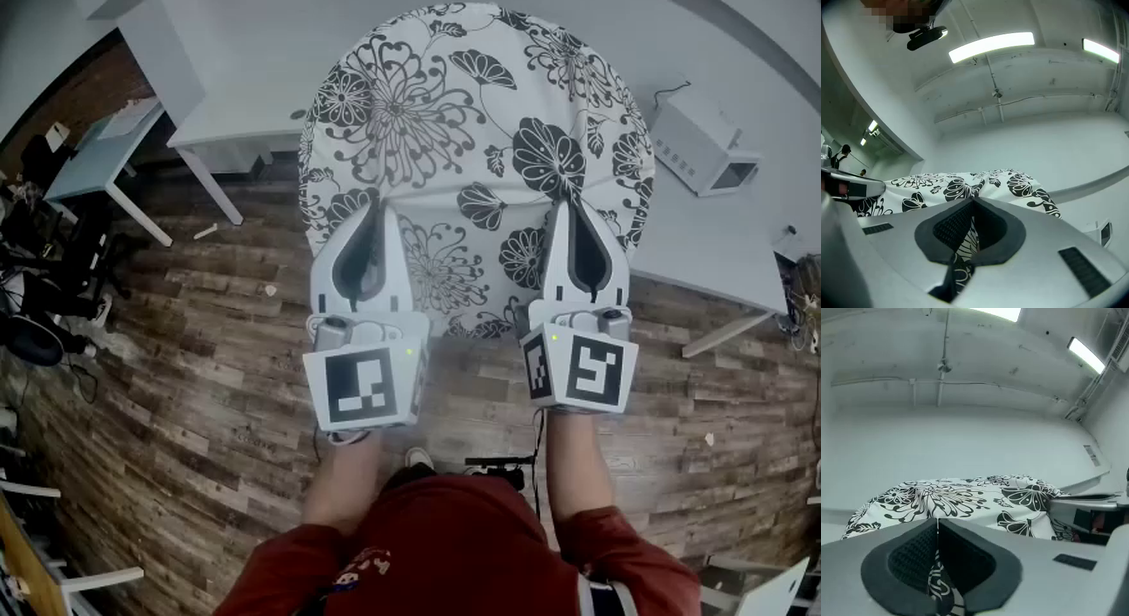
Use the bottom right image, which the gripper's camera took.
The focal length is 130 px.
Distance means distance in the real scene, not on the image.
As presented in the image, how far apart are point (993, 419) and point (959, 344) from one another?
25.9 cm

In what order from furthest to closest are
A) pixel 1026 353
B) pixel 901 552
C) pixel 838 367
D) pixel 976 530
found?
1. pixel 1026 353
2. pixel 838 367
3. pixel 976 530
4. pixel 901 552

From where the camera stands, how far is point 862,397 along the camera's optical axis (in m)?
0.267

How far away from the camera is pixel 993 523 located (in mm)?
151

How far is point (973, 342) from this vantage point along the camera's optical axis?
317 mm

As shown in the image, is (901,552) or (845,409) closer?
(901,552)

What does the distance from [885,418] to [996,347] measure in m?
0.419

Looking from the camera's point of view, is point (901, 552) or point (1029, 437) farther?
point (1029, 437)

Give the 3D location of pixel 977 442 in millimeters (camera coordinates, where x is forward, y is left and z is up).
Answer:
(405, -9, 58)

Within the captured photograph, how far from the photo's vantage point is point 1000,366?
384 mm

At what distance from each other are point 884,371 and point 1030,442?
0.525 metres

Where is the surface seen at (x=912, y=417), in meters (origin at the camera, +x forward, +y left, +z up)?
(0.348, 0.180, 0.135)

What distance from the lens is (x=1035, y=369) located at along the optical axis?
0.429 metres

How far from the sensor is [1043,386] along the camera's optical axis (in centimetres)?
47.4

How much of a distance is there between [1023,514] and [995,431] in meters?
0.313

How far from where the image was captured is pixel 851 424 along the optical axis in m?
0.274

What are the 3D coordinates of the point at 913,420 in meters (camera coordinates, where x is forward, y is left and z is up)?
(0.349, 0.177, 0.127)

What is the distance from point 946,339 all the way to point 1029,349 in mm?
293

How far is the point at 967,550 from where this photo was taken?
75 mm

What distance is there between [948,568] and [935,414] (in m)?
0.382

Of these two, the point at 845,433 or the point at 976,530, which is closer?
the point at 976,530

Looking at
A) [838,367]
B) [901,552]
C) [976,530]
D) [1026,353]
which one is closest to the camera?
[901,552]

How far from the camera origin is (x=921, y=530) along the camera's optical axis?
0.084 metres
